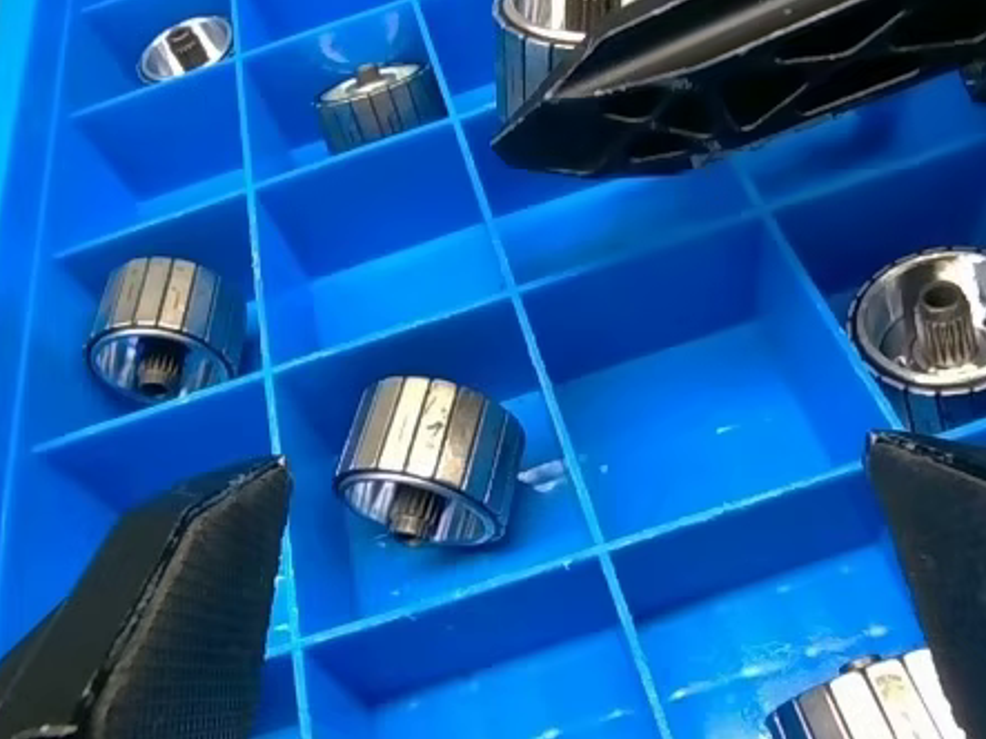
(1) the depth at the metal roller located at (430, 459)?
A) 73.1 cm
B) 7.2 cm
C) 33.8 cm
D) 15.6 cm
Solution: D
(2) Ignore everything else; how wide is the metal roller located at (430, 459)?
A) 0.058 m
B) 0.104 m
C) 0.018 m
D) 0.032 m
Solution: D
